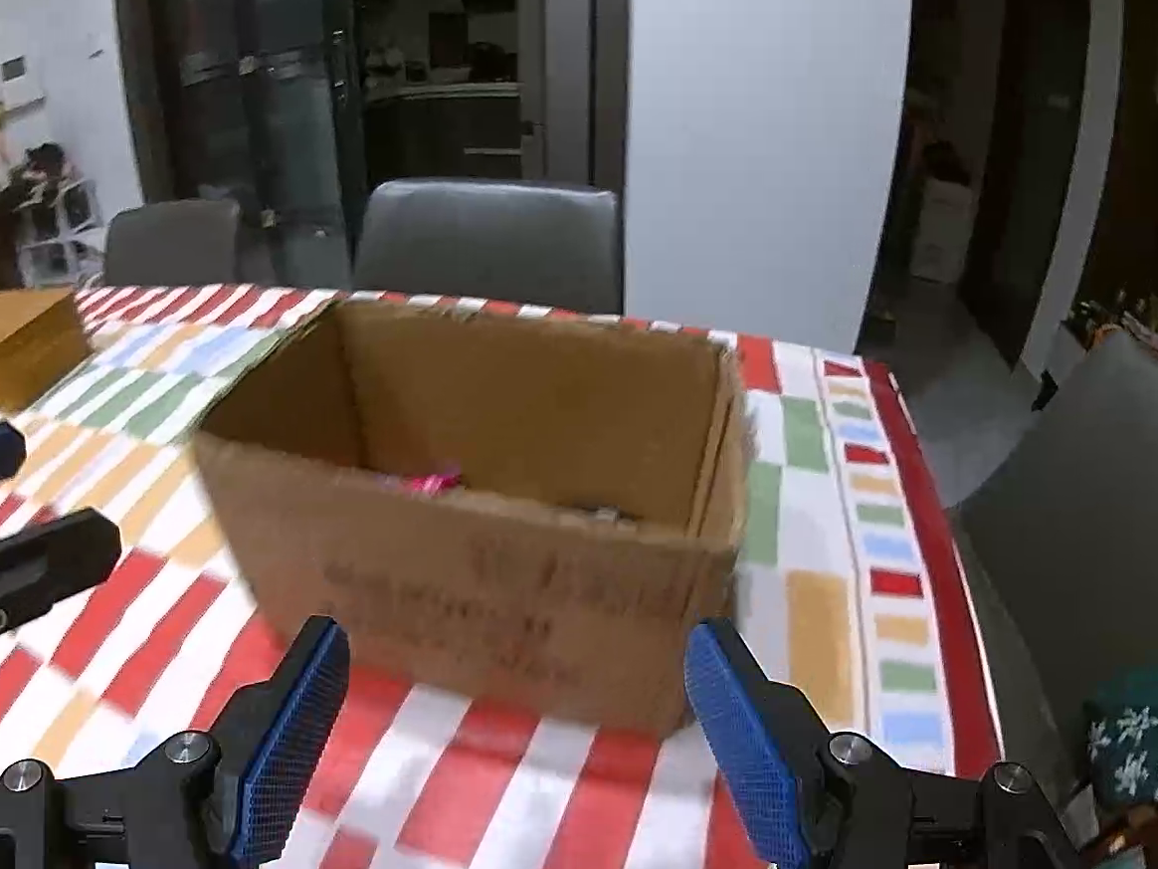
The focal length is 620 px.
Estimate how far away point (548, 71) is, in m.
1.347
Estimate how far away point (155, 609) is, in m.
0.349
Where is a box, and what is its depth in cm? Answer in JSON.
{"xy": [494, 588], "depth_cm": 23.0}
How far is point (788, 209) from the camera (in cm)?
117.4
